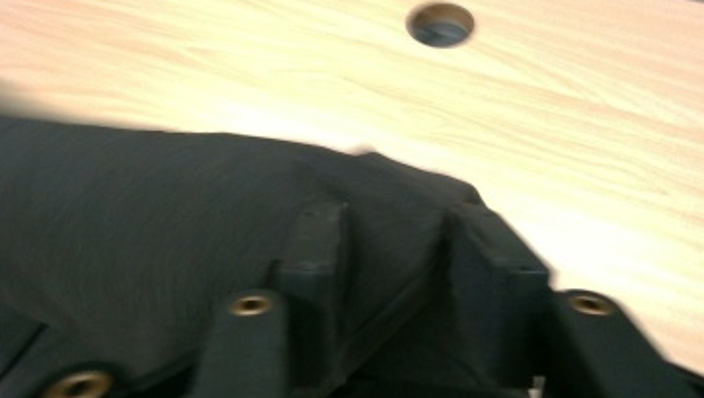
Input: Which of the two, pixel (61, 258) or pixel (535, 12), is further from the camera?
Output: pixel (535, 12)
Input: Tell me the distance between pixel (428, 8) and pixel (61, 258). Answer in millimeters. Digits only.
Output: 291
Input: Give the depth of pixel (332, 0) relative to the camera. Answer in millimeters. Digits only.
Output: 341
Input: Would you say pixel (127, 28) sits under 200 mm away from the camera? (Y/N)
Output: N.
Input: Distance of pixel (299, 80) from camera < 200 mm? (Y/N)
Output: N.
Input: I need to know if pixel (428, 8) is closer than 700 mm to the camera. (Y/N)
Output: Y.
